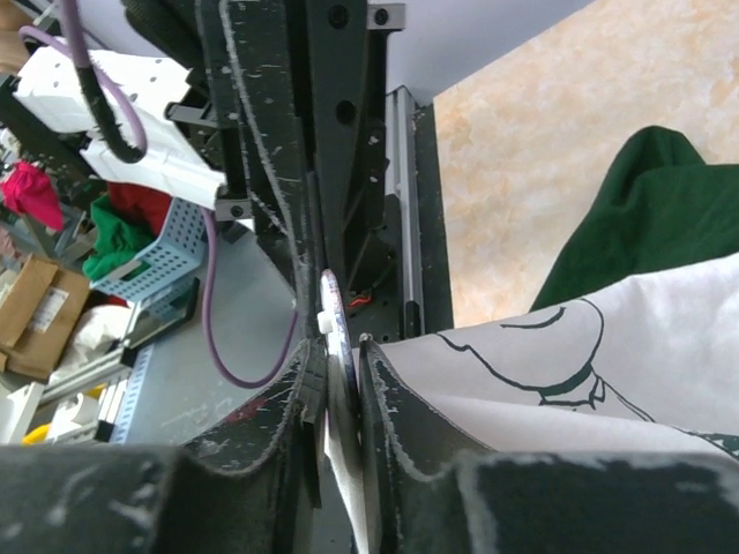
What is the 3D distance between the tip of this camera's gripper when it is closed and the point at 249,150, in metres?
0.101

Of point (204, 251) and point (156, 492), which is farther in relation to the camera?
point (204, 251)

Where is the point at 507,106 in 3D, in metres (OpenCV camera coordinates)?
(0.150, -0.186, 0.549)

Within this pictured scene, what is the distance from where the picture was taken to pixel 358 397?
0.117 metres

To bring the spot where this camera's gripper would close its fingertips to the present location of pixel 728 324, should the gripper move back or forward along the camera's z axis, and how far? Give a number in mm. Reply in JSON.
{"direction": "forward", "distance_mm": 126}

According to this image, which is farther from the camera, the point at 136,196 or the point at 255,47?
the point at 136,196

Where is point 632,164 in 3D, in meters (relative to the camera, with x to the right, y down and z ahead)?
(0.197, -0.084, 0.378)

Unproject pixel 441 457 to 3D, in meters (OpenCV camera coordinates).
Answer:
(0.010, 0.025, 0.069)

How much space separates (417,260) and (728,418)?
304 mm

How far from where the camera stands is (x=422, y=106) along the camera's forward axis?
728mm

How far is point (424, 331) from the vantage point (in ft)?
1.543

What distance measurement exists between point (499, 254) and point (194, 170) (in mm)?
282

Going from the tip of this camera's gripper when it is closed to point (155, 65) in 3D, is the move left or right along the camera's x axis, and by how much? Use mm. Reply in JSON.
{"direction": "left", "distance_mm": 148}

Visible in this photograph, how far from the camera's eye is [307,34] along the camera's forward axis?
176mm

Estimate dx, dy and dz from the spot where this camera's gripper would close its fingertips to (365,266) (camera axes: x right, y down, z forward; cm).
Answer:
(0.4, -3.2, 34.8)

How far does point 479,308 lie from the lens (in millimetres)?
439

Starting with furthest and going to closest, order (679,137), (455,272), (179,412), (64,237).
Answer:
(64,237) → (179,412) → (455,272) → (679,137)

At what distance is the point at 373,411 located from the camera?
0.303 ft

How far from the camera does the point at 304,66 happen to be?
7.12 inches

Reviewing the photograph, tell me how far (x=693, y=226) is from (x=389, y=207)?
0.304 metres

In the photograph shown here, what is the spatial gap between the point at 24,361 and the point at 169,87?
1.177 m

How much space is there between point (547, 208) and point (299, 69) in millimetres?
324

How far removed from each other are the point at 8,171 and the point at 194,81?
9.082ft

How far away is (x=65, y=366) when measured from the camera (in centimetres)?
127.3

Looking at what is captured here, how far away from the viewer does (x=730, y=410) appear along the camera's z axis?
0.883 feet

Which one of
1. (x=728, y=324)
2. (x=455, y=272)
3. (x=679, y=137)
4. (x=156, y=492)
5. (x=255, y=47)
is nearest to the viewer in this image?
(x=156, y=492)

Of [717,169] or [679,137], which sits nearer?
[717,169]
